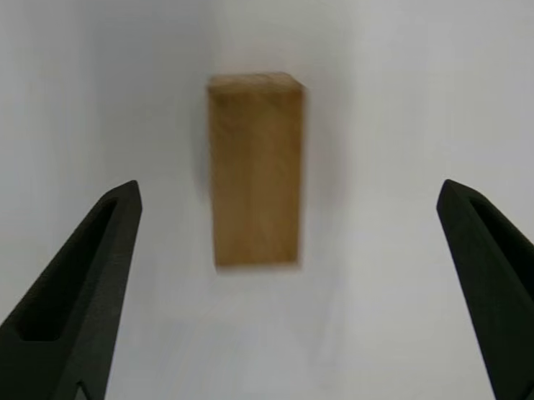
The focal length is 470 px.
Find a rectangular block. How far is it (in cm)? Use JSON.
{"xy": [255, 100], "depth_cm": 14.5}
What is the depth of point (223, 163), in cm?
15.3
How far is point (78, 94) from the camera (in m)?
0.179
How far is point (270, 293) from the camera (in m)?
0.217
